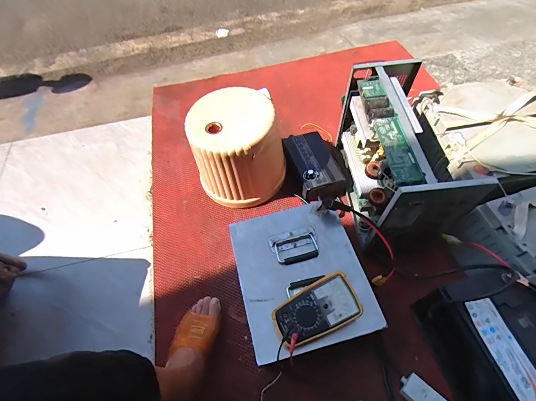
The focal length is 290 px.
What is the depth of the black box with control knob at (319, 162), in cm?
94.4
